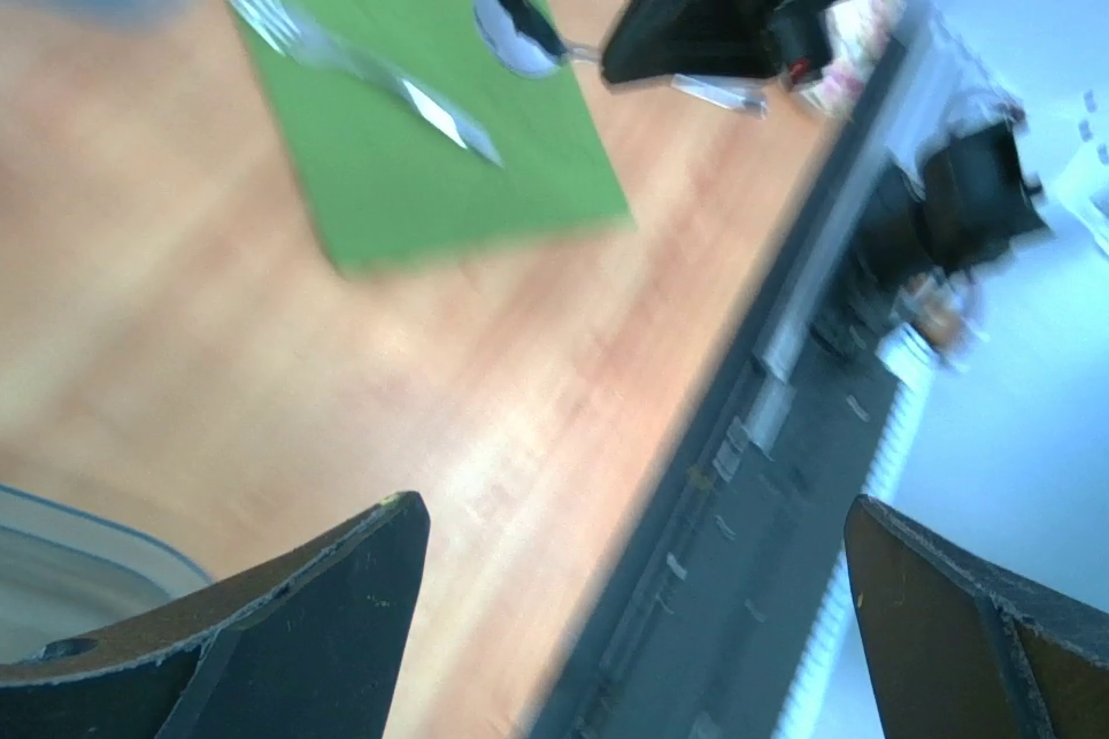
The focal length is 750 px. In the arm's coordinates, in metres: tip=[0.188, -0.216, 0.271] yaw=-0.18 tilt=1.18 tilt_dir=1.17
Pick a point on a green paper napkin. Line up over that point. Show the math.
Green paper napkin: at (411, 199)
Going straight down, the gripper lands at: (389, 572)
Offset right in the image ≈ -0.007 m (as if seen from straight overhead; perspective puts the point's pixel right of the landing spot)
Offset up in the image ≈ 0.210 m
Image right, in the arm's axes = (cos(yaw), sin(yaw)) = (cos(-0.18), sin(-0.18)) = (0.984, -0.179)
Image up, in the arm's axes = (-sin(yaw), cos(yaw)) = (0.179, 0.984)
Move = offset right * image right + offset up * image up = -0.007 * (0.984, -0.179) + 0.210 * (0.179, 0.984) = (0.031, 0.208) m
New position = tip + move = (0.188, -0.216) + (0.031, 0.208) = (0.219, -0.008) m
Length of the move = sqrt(0.031^2 + 0.208^2) = 0.210 m
Lined up before the move (within 0.02 m)? 0.210 >= 0.02, so no
